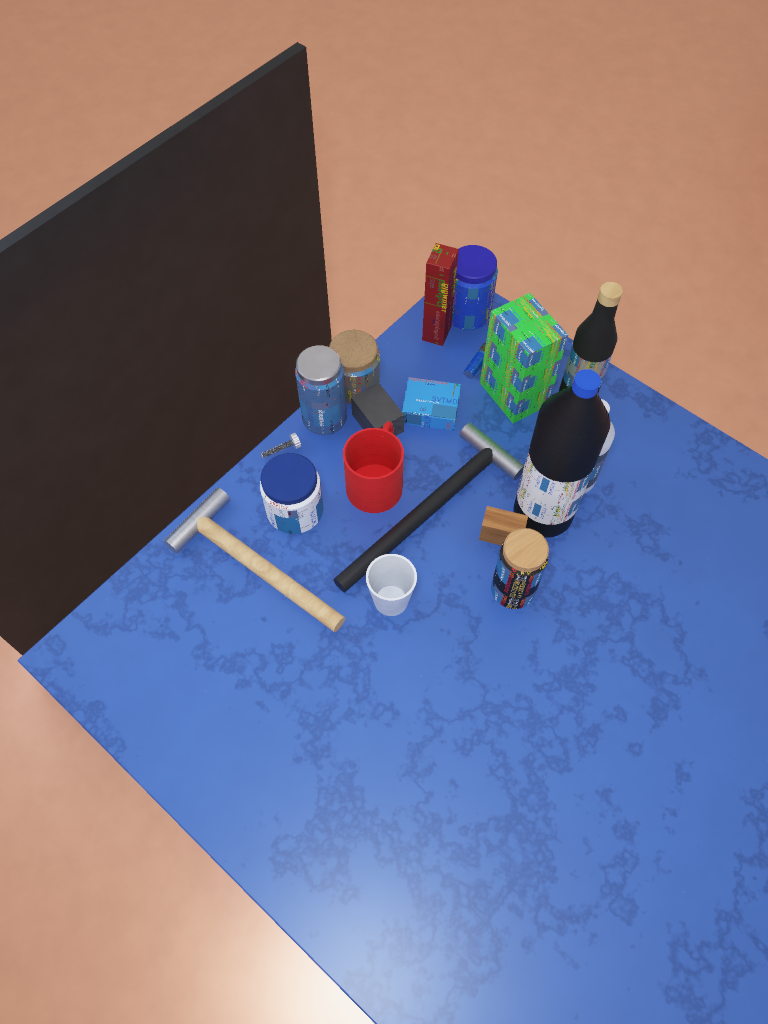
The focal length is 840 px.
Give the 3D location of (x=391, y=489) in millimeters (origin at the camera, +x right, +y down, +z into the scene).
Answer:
(11, -32, 1193)

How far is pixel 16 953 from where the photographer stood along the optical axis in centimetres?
157.9

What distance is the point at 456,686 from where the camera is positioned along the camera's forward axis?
1110mm

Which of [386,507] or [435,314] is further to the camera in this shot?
[435,314]

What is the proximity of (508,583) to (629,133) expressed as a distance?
2161 mm

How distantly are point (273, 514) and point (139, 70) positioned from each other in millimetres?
2358

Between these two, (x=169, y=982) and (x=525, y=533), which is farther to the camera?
(x=169, y=982)

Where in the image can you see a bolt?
(283, 446)

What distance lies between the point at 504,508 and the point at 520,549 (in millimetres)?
190

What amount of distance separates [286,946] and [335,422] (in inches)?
39.62

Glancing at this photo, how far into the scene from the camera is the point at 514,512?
46.63 inches

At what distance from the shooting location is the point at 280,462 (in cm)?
116.4

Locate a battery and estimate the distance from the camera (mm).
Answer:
(475,363), 1347 mm

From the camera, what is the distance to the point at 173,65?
9.436ft

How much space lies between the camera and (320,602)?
1.143 metres

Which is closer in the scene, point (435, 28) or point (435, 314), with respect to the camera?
point (435, 314)

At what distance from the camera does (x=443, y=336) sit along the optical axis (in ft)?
4.480

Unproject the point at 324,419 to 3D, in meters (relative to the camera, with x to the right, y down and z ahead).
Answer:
(-0.089, -0.138, 1.260)

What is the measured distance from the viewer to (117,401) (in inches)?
59.62
